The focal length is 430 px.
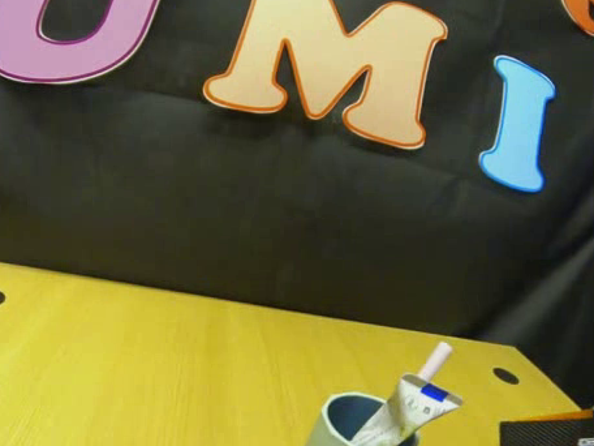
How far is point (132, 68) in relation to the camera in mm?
531

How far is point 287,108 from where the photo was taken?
594mm

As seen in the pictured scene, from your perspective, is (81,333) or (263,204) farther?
(263,204)

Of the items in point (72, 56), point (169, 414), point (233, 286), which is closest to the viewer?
point (169, 414)

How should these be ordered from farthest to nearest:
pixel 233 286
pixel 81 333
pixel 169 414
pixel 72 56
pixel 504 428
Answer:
pixel 233 286, pixel 72 56, pixel 81 333, pixel 169 414, pixel 504 428

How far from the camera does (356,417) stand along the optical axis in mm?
282

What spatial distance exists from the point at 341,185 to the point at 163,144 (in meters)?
0.271

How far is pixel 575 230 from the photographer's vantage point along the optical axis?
0.748 m

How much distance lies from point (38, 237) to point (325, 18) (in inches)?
22.68

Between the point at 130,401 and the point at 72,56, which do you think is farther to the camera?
the point at 72,56

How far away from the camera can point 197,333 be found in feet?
1.689

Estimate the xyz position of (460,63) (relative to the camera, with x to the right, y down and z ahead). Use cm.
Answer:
(27.8, -32.8, 63.6)

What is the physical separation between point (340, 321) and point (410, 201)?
0.256 m

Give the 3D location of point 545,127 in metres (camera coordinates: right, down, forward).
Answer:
(0.474, -0.242, 0.694)

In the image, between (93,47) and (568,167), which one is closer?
(93,47)

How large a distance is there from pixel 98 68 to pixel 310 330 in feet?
1.789

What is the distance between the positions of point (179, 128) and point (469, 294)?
0.589m

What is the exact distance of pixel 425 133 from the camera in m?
0.645

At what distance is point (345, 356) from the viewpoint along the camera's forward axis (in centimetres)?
54.9

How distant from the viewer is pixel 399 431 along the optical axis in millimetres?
228

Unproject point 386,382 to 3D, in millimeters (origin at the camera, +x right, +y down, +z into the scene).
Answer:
(121, 230, 498)

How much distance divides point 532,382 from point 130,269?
0.726 metres

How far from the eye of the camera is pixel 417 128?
64.0cm
